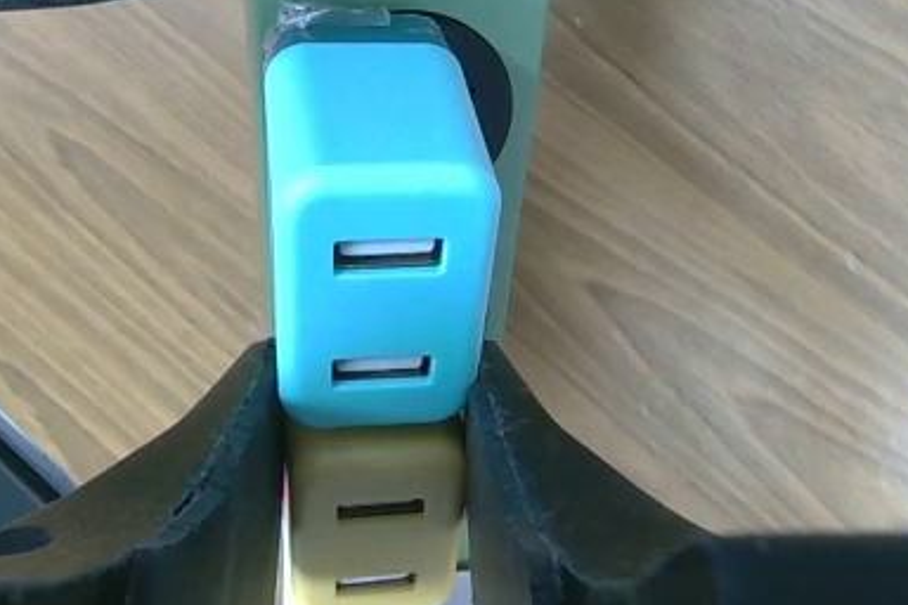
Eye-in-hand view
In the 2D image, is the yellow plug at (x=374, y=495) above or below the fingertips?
below

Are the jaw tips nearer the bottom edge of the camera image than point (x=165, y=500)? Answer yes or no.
no

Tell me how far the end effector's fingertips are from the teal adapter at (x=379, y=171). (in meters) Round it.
0.05 m

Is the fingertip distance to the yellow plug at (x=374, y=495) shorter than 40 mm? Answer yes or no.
yes

